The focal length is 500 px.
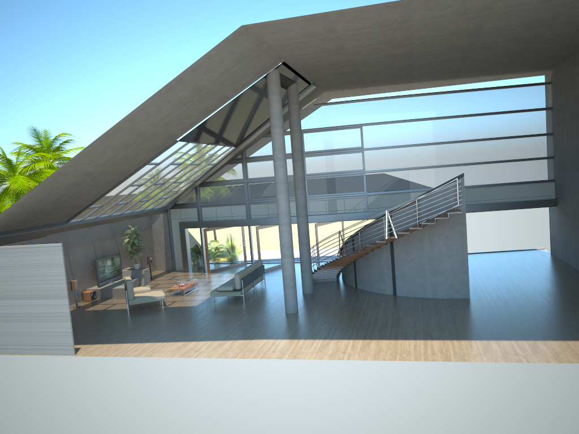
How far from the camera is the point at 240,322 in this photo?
547 inches

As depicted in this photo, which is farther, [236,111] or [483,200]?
[483,200]

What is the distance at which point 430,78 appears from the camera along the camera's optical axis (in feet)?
60.6

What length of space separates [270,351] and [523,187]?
1312 centimetres

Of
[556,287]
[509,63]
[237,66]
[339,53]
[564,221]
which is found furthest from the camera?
[564,221]

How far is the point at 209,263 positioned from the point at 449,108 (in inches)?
462

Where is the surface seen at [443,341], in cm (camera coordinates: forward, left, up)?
(1119, -343, -278)

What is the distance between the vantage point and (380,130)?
19.7 m

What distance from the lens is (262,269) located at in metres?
18.4

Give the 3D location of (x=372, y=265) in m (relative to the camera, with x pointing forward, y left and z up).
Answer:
(16.03, -2.67, -1.55)

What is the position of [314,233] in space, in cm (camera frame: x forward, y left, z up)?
(3372, -169, -108)

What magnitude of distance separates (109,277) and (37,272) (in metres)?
7.21

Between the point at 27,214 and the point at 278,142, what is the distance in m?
7.01

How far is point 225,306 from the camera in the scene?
1584 cm

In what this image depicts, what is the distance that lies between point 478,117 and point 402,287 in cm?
821

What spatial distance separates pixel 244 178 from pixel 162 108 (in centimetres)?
925

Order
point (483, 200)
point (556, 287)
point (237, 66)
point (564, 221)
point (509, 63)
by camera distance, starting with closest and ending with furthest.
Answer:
1. point (237, 66)
2. point (556, 287)
3. point (509, 63)
4. point (564, 221)
5. point (483, 200)

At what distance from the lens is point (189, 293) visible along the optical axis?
18126 mm

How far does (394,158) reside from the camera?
777 inches

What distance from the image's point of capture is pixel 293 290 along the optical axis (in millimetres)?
14438

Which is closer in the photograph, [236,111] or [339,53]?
[339,53]

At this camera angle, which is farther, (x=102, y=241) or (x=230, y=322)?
(x=102, y=241)

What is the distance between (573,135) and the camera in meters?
16.7
